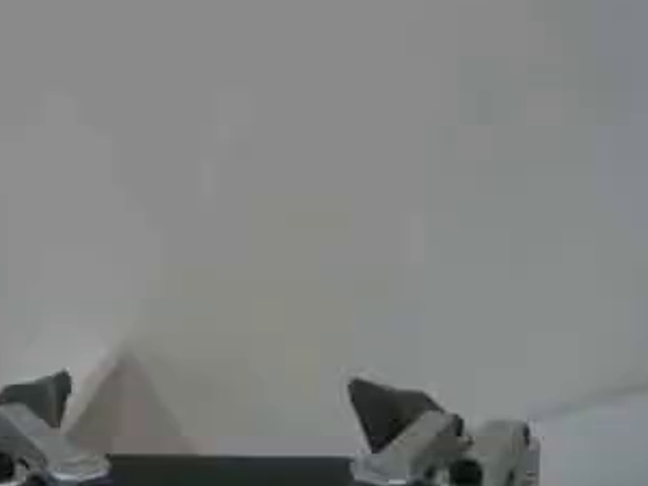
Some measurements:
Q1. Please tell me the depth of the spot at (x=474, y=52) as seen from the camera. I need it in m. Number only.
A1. 0.682

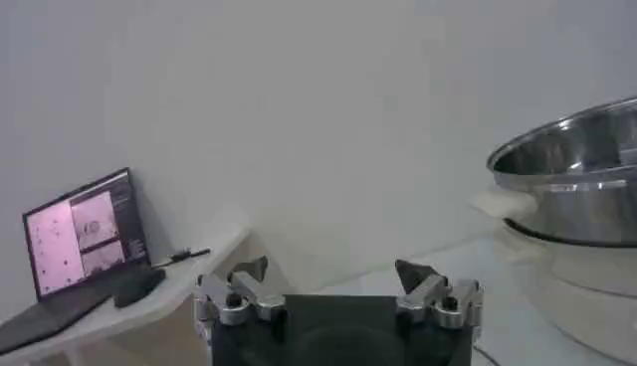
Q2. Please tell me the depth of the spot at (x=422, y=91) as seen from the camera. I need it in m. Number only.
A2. 0.690

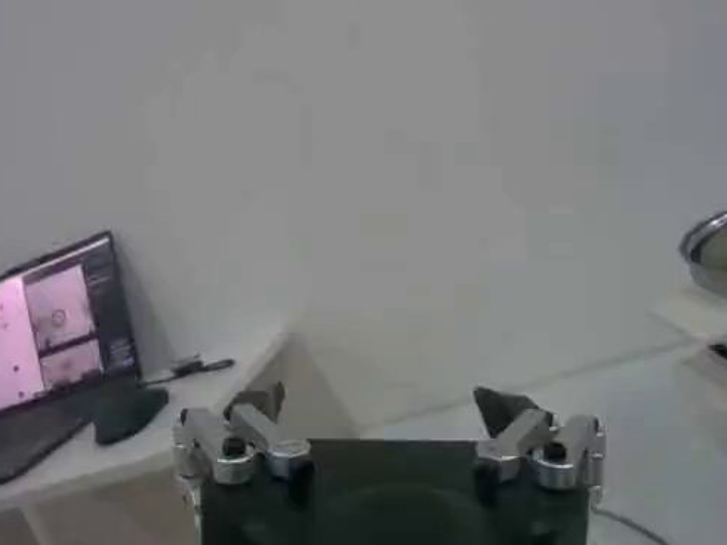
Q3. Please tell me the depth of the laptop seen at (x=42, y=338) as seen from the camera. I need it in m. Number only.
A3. 0.840

